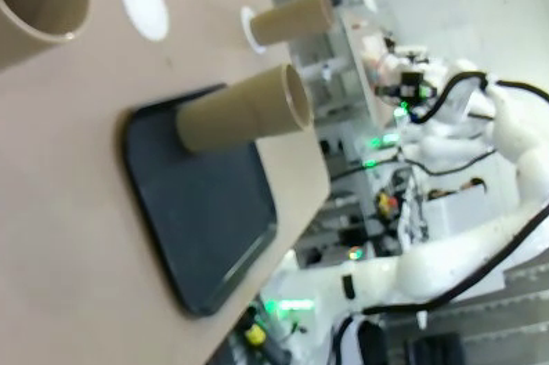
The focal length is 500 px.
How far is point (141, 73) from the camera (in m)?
0.584
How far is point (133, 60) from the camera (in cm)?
57.1
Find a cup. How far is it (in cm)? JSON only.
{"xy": [268, 105], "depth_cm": 56.3}
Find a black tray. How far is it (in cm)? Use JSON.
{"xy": [208, 202], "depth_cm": 66.1}
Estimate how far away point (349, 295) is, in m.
1.040
